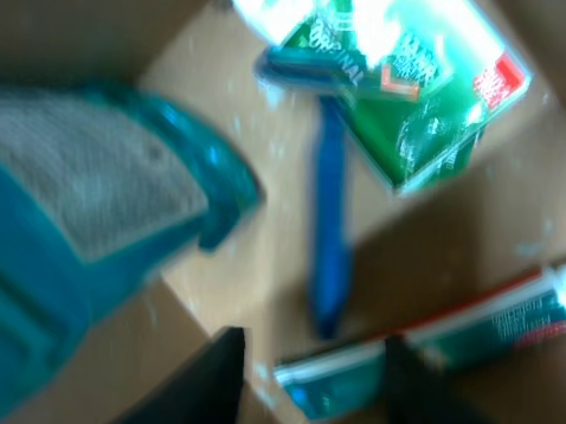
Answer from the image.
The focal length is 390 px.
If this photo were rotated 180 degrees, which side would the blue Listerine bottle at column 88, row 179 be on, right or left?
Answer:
right
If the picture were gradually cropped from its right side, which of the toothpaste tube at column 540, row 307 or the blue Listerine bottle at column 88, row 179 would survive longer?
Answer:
the blue Listerine bottle
